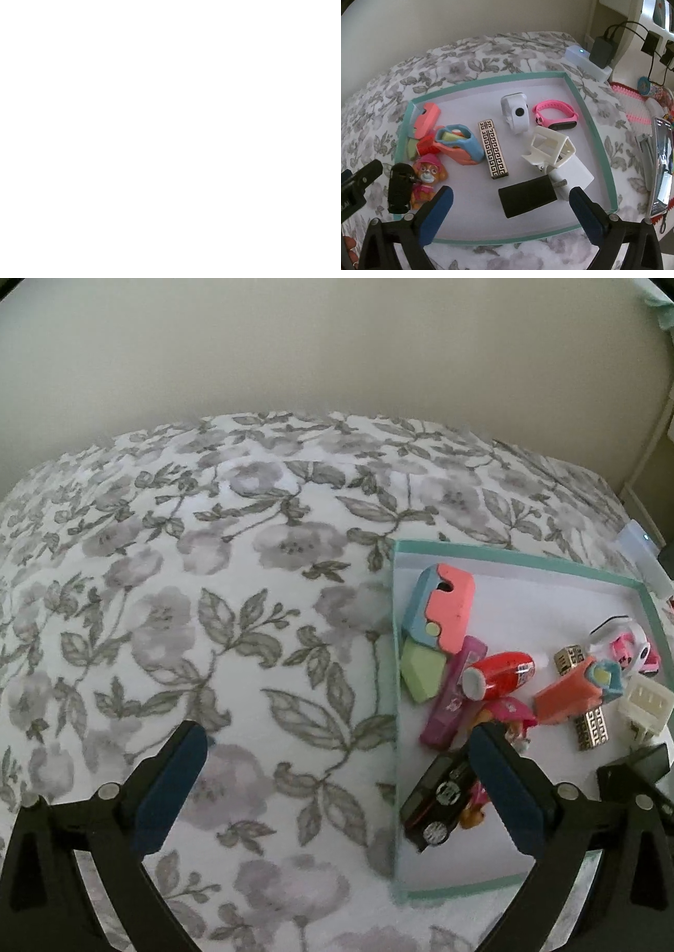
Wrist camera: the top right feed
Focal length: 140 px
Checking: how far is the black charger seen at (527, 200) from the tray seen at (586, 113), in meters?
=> Approximately 0.149m.
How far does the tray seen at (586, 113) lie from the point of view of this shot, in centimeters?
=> It's 18.3cm away.
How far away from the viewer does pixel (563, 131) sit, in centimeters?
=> Pixel (563, 131) sits about 19.5cm away.
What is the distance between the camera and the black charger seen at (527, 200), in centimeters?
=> About 11.6cm.
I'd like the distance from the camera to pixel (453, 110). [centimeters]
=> 23.0cm.
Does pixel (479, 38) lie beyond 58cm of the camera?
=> no
